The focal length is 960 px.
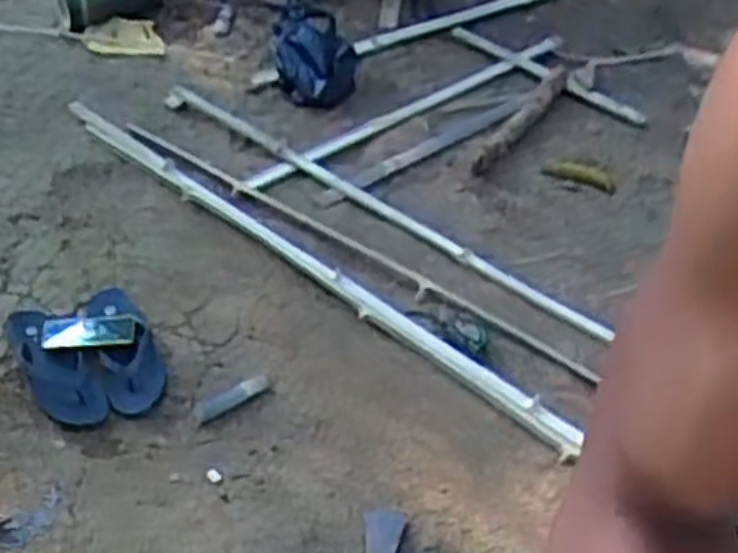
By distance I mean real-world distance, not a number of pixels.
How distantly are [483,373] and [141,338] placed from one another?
600mm

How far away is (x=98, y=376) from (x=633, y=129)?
1.24m

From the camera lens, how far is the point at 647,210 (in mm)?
1980

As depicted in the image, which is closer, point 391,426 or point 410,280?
point 391,426

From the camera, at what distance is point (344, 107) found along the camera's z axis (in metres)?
2.14

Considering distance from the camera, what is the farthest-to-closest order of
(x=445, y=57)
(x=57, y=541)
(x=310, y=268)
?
(x=445, y=57) → (x=310, y=268) → (x=57, y=541)

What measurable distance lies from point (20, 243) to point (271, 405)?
659 millimetres

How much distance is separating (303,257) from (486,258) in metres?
0.35

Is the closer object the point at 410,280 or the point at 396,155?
the point at 410,280

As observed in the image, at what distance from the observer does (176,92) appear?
220.7cm

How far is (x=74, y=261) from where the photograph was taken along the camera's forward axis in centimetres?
185.5

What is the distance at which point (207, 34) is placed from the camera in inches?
90.95

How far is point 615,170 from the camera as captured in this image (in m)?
2.08

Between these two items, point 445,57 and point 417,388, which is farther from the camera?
point 445,57

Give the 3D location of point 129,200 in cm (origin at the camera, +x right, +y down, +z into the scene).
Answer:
(-50.1, -15.9, 199.8)

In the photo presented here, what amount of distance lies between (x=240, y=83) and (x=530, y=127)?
641 millimetres

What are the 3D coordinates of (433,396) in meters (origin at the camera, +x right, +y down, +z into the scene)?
(0.105, 0.202, 1.628)

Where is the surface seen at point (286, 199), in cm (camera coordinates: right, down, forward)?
(-16.9, -15.3, 196.5)

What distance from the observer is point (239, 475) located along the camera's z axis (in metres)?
1.54

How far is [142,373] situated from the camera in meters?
1.63

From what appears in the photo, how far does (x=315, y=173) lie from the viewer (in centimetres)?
200.3

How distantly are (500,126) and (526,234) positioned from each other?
297 mm

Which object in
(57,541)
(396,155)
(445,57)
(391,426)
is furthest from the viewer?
(445,57)
